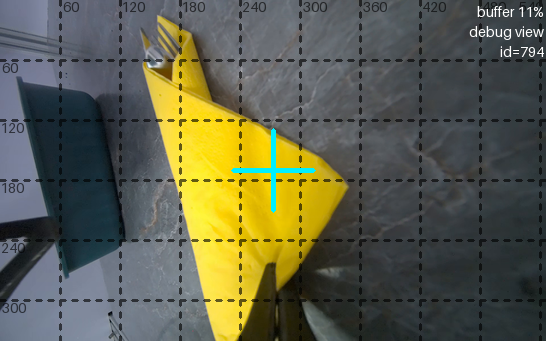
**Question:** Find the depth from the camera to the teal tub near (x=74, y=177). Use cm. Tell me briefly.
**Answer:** Roughly 24 cm from the viewpoint.

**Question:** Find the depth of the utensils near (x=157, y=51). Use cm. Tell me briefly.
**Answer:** About 12 cm.

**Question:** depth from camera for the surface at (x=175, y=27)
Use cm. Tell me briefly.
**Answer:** The camera is 12 cm from the surface at (x=175, y=27).

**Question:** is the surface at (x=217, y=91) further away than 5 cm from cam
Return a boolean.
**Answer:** True

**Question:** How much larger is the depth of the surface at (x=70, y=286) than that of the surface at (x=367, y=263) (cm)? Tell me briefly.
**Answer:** Roughly 43 cm.

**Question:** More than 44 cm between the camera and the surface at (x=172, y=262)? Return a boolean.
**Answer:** False

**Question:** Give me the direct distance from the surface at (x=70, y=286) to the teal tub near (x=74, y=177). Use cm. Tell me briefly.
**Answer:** It comes to 48 cm.

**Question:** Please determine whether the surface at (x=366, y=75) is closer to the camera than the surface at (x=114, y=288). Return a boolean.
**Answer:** True

